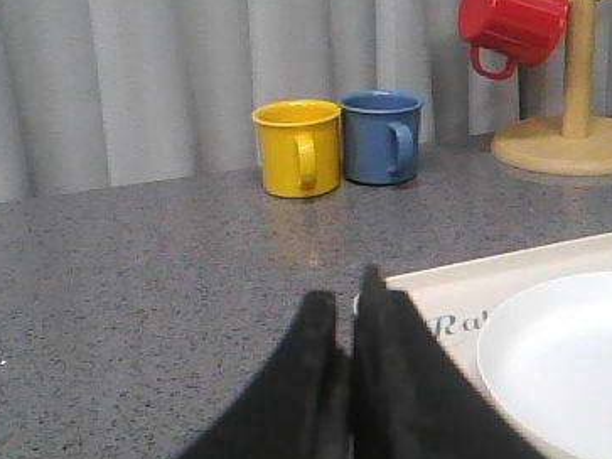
**Say the depth of pixel <329, 174>. In mm, please.**
Pixel <329, 174> sits 700mm from the camera.

**Pixel <526, 260> is how far from the camera in mm?**
From the lens, pixel <526, 260> is about 542mm away.

**For the log: distance between pixel <16, 245> and pixel <329, 174> in mm?**
distance from pixel <16, 245> to pixel <329, 174> is roughly 252mm

**How far is pixel <221, 130> from where the picture was taken in mm?**
Looking through the camera, pixel <221, 130> is about 787mm away.

**What's the depth to pixel <380, 73> in mm?**
In camera coordinates, pixel <380, 73> has a depth of 791mm.

**How far from pixel <199, 377> is pixel <526, 260> in mm?**
The straight-line distance between pixel <526, 260> and pixel <199, 377> is 226mm.

